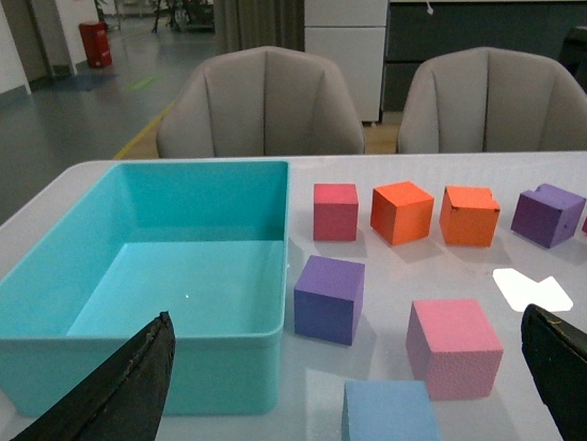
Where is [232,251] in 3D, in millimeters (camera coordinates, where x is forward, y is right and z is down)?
(566, -81, 41)

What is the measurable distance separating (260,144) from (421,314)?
765mm

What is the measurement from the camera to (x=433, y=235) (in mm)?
594

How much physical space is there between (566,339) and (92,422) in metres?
0.089

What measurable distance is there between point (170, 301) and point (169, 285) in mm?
30

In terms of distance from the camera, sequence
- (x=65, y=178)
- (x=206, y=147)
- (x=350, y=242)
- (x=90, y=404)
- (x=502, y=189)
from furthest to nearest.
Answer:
(x=206, y=147)
(x=65, y=178)
(x=502, y=189)
(x=350, y=242)
(x=90, y=404)

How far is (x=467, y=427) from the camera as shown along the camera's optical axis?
34.2 cm

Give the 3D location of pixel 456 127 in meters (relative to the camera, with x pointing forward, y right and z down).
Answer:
(1.015, 0.391, -0.223)

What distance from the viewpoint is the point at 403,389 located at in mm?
303

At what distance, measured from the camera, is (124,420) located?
7.6cm

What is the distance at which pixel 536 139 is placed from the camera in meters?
1.001

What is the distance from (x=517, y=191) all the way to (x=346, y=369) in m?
0.485

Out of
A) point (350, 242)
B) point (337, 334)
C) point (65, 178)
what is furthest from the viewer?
point (65, 178)

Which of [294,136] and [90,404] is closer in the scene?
[90,404]

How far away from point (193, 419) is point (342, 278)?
0.180 metres

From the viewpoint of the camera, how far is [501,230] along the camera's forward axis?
601mm

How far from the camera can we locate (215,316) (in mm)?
459

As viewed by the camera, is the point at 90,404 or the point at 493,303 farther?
the point at 493,303

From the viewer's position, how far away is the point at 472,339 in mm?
340

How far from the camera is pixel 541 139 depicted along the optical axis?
994 millimetres

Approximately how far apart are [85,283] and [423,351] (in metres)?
0.367

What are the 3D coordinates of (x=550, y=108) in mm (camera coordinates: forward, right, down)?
(977, 598, -261)

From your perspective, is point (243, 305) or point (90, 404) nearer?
point (90, 404)
